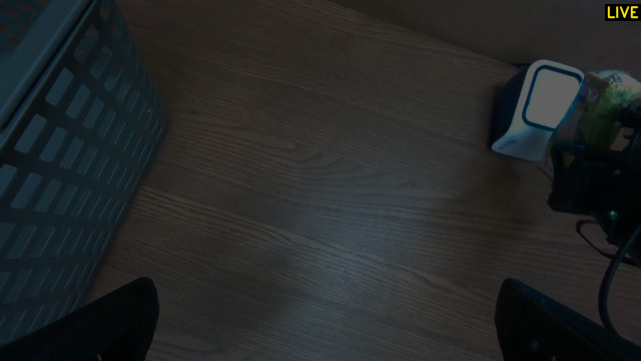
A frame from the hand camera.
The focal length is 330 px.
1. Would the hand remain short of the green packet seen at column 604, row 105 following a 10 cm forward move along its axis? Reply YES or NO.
YES
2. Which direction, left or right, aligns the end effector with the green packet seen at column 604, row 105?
right
